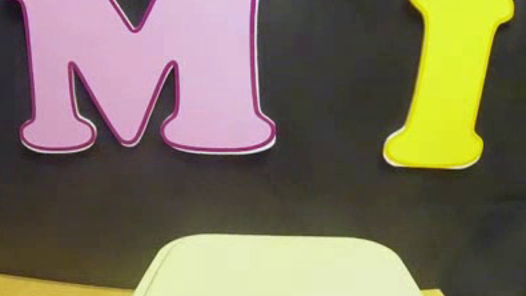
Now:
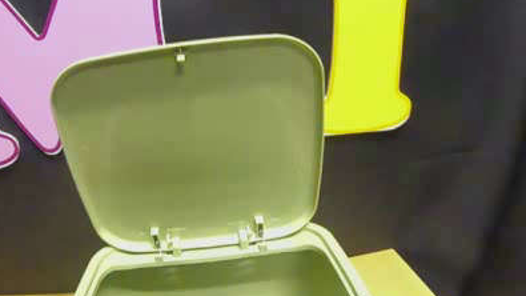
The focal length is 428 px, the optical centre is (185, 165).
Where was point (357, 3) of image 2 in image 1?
[446, 38]
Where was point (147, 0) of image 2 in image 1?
[245, 9]
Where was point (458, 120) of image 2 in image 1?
[525, 167]
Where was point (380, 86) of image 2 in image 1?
[456, 123]
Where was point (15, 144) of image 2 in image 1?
[92, 131]
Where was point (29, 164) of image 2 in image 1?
[103, 153]
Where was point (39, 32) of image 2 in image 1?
[135, 25]
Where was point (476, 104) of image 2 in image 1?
out of view
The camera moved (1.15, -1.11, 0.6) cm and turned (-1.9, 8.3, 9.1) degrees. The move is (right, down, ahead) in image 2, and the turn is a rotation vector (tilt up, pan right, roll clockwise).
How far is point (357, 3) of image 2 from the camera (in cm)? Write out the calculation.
Match in image 1: (446, 38)
Lens distortion: too large to triangulate
Depth by eye ≈ 47.4 cm
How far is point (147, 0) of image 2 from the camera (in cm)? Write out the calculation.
Match in image 1: (245, 9)
Lens distortion: too large to triangulate
Depth by eye ≈ 46.4 cm
